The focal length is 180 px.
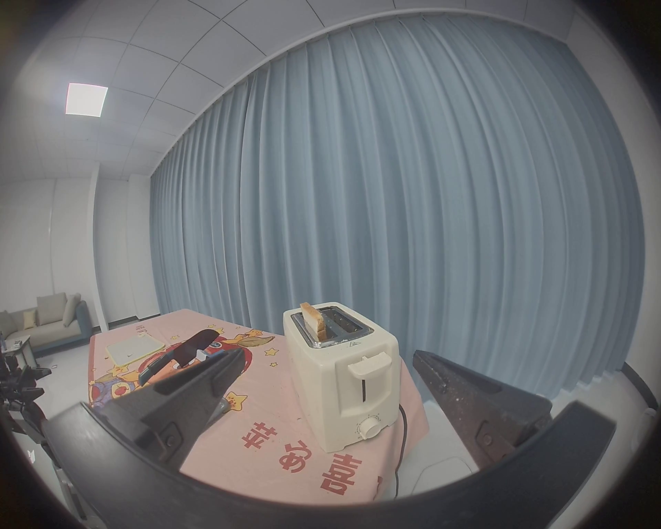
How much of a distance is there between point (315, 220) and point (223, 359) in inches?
38.17

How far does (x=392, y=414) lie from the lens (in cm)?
21.3

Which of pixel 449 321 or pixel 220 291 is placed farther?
pixel 220 291

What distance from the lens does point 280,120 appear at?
41.88 inches

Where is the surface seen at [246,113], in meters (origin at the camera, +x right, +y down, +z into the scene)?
(-0.724, -1.315, 1.177)

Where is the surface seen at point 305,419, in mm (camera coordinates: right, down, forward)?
(-41, 265, 244)

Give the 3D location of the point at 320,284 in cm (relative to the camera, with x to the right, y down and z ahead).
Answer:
(-5.5, 11.6, 103.1)

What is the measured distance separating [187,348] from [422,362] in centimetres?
56.7

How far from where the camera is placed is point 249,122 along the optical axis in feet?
3.806

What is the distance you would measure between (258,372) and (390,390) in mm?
321

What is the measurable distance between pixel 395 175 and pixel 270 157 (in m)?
0.882

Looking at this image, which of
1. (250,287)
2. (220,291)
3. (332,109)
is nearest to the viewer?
(332,109)

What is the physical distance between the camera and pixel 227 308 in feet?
4.902

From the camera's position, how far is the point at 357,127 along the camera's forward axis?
902mm

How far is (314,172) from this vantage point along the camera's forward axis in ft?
3.199

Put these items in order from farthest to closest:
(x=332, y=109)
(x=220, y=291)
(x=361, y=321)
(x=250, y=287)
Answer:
(x=220, y=291), (x=250, y=287), (x=332, y=109), (x=361, y=321)

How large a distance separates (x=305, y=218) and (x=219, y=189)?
1.005 m

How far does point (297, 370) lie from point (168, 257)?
3017mm

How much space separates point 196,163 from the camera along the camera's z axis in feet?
5.144

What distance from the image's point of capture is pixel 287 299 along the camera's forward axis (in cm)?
124.4

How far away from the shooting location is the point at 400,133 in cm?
78.3

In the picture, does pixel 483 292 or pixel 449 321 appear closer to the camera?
pixel 483 292

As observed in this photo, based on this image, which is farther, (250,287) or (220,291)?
(220,291)
